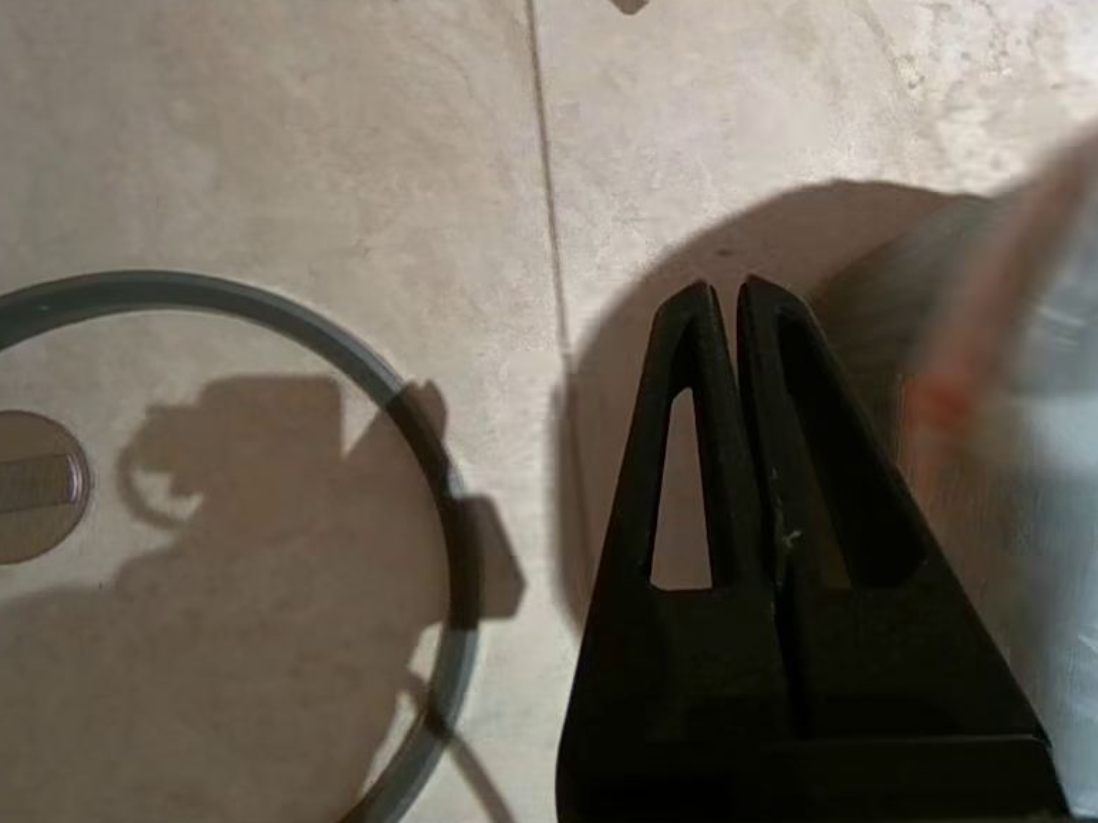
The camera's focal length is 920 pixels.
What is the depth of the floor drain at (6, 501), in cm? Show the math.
Physical span: about 5.8 cm
Opposite edges: (6, 411), (6, 563)
Apparent span = 563 - 411 = 152 px
Distance from the camera = focal length * physical span / apparent span = 920 * 5.8 / 152 = 35.1 cm
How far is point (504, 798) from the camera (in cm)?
37.6
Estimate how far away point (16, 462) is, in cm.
35.4
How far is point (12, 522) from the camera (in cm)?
35.2
